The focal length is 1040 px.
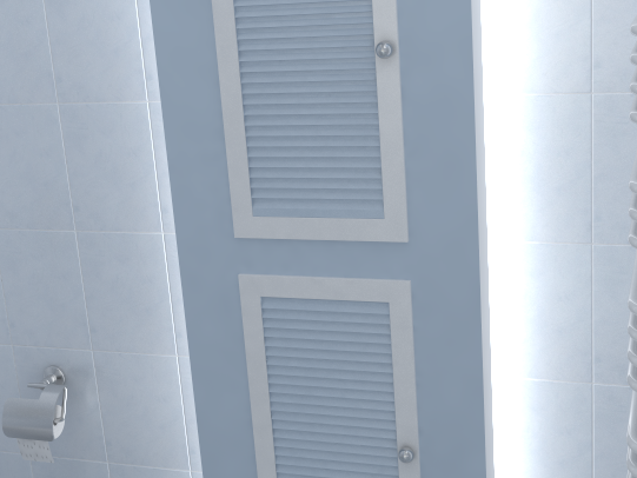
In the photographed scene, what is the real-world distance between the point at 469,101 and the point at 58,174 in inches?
45.2

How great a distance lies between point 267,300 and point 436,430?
475mm

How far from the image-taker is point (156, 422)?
281 cm

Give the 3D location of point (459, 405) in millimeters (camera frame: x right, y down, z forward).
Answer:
(310, 365, 2284)

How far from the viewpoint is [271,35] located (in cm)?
218

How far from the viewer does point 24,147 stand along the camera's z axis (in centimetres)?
270

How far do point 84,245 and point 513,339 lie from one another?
3.70ft

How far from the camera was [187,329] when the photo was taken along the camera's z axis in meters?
2.46

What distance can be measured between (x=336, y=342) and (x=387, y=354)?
121 millimetres

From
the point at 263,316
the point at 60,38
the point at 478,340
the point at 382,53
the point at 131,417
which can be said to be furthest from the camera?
the point at 131,417

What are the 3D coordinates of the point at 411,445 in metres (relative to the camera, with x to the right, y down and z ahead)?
(0.21, 0.46, 2.34)

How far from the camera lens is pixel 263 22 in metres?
2.18

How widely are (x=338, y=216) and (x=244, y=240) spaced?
0.24m

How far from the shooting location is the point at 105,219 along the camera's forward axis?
2.68 m

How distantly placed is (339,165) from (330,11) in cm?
32

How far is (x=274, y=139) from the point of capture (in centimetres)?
225

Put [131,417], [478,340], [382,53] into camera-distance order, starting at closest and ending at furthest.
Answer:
[382,53] → [478,340] → [131,417]

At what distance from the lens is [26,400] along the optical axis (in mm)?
2780

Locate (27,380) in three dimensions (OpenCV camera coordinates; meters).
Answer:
(-0.81, 0.39, 2.91)

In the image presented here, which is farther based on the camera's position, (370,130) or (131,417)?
(131,417)

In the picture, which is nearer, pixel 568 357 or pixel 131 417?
pixel 568 357

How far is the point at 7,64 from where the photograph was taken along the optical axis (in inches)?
104

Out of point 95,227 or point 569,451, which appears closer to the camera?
point 569,451
